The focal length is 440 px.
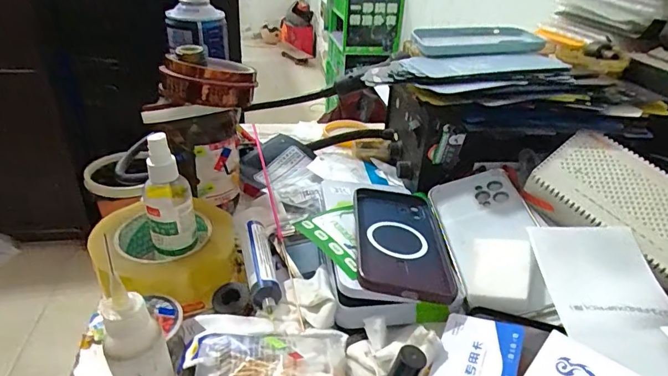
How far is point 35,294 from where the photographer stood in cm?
138.6

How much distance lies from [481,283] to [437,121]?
0.17 m

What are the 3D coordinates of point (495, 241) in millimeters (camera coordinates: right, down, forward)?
(136, 45, 367)

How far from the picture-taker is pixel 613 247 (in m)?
0.35

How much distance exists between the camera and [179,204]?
36.3 cm

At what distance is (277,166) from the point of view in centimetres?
55.7

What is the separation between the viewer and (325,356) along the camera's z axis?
31.1 centimetres

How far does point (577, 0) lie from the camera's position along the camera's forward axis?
26.58 inches

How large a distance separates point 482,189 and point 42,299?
146.3 cm

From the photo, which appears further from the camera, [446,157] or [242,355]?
[446,157]

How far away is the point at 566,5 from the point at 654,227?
1.564 ft

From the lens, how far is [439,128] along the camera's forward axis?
449 millimetres

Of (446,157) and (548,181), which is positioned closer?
(548,181)

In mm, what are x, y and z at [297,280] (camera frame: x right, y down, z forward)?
(-32, 81, 385)

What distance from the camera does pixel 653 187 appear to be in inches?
15.43

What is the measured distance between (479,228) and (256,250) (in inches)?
8.02

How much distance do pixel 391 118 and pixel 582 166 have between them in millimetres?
280

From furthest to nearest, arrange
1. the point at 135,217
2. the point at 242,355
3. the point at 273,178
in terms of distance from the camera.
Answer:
1. the point at 273,178
2. the point at 135,217
3. the point at 242,355

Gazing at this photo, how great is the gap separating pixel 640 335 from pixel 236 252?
33.1 centimetres

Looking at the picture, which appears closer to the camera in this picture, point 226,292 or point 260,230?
point 226,292

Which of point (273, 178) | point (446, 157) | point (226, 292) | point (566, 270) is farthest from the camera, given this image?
point (273, 178)

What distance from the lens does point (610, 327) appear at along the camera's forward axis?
0.965 ft

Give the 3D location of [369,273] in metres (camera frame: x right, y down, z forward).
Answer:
(0.027, 0.064, 0.327)
